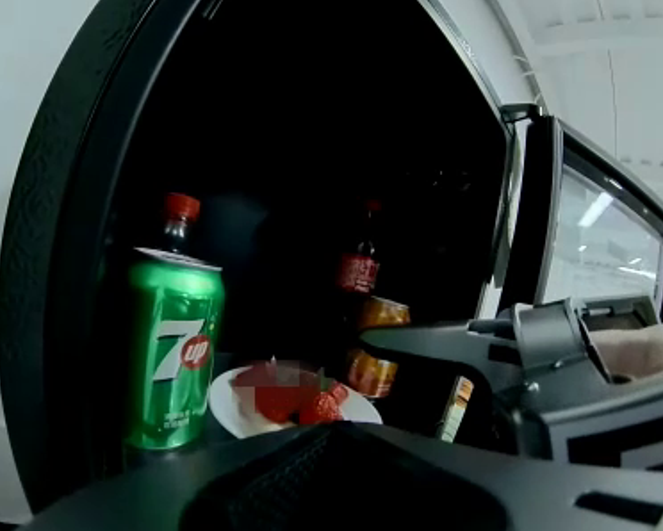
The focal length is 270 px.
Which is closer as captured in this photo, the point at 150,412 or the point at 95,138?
the point at 95,138

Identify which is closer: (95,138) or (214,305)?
(95,138)

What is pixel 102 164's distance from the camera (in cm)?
7.4

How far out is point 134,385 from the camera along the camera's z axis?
0.116 metres

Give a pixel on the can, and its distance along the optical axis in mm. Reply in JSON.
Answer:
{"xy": [173, 350], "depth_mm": 123}

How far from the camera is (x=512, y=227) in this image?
0.297 metres

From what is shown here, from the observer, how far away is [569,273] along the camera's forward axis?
0.277 m

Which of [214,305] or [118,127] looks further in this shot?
[214,305]

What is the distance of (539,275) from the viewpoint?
9.26 inches

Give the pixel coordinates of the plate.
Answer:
[230,401]

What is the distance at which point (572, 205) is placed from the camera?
0.270 metres

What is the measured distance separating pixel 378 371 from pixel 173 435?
0.212 metres

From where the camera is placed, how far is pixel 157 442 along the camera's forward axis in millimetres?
122

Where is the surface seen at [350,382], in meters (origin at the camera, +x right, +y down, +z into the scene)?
(0.021, 0.132, 0.288)

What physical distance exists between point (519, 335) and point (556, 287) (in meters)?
0.247

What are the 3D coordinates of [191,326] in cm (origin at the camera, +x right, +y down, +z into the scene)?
(-7.3, 3.2, 12.9)

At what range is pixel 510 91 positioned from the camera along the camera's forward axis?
4.517ft

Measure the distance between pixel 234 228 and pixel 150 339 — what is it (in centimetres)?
23.2

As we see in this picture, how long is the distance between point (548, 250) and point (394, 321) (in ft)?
0.592

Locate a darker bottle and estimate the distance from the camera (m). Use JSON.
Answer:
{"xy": [360, 273], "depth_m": 0.332}
